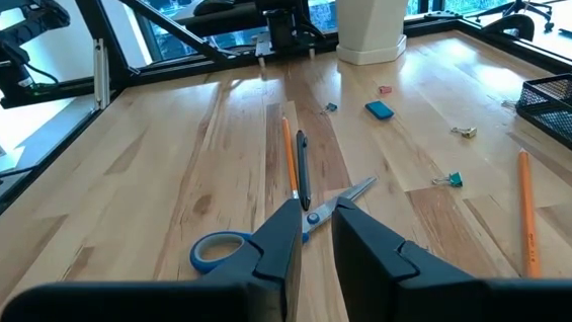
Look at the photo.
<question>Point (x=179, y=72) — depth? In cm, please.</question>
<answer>approx. 74.7 cm</answer>
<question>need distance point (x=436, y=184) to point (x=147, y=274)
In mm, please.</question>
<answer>approx. 279 mm</answer>
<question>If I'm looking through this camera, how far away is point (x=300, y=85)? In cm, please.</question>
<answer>approx. 59.4 cm</answer>
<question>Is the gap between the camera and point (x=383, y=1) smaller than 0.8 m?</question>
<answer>yes</answer>
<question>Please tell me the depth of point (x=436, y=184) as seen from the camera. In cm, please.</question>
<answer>approx. 32.0 cm</answer>
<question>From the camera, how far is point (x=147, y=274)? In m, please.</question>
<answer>approx. 0.282 m</answer>
